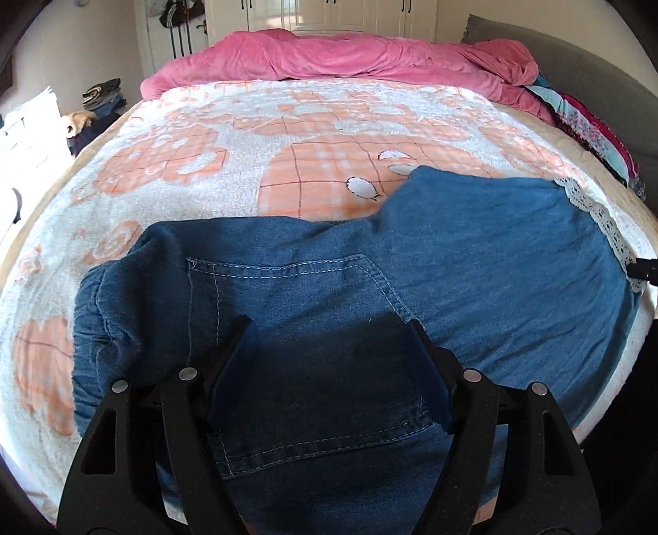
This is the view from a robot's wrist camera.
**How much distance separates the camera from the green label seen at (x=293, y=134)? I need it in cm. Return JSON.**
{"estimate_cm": null}

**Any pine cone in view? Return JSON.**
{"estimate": false}

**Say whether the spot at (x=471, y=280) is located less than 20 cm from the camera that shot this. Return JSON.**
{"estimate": true}

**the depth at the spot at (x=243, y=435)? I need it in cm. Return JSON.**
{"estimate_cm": 8.4}

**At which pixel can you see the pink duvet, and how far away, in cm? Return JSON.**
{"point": [350, 57], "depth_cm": 57.5}

